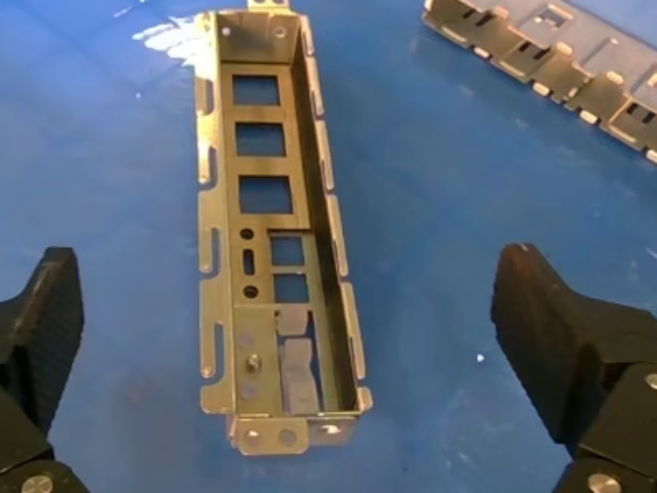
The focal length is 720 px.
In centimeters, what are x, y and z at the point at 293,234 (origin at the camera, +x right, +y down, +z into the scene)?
(-1.0, -0.3, 19.5)

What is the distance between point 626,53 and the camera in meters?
0.241

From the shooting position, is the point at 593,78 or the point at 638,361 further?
the point at 593,78

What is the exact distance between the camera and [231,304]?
0.172m

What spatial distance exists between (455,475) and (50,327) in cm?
10.0

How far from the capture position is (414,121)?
0.235 meters

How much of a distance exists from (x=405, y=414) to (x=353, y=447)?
16 millimetres

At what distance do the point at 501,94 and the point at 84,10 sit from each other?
0.145 metres

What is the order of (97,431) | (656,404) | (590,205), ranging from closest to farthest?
(656,404), (97,431), (590,205)

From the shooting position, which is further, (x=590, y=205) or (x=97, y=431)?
(x=590, y=205)

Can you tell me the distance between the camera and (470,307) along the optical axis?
199 mm

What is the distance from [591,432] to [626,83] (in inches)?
6.34

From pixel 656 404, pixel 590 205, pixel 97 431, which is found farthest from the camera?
pixel 590 205

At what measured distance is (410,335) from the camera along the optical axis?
0.628 feet

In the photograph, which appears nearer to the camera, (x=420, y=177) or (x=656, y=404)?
(x=656, y=404)

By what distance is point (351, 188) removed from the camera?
21.6cm

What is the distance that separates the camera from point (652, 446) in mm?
101

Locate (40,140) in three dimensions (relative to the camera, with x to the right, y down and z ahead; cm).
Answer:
(-8.6, -3.2, 20.6)

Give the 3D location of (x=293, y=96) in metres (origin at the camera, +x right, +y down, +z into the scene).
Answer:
(-0.011, -0.046, 0.218)

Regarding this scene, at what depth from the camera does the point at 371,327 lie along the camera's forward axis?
0.191 metres

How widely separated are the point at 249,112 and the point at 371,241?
0.172ft

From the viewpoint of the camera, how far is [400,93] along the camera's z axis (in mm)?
241

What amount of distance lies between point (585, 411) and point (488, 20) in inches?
6.10
